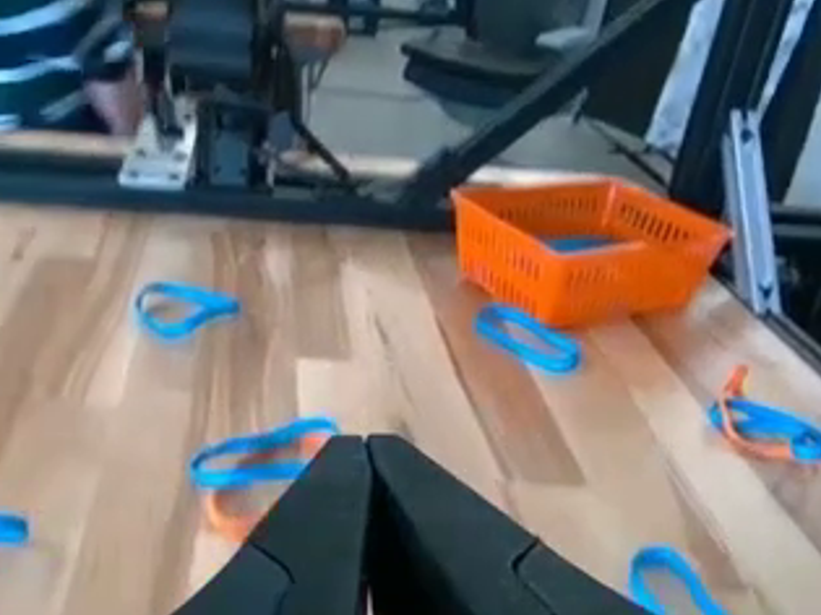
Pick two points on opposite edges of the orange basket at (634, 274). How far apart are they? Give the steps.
Actual size ~ 16.4 cm
Opposite edges: (459, 259), (719, 247)
Size in the image = sqrt((719 - 459)**2 + (259 - 247)**2) = 260 px
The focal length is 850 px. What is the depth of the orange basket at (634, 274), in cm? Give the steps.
Depth = focal length * actual size / size in the image = 850 * 16.4 / 260 = 53.6 cm
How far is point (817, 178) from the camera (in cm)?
278.0
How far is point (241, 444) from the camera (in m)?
0.379
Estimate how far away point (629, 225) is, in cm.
60.6
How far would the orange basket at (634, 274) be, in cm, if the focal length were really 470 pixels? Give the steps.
Depth = focal length * actual size / size in the image = 470 * 16.4 / 260 = 29.6 cm
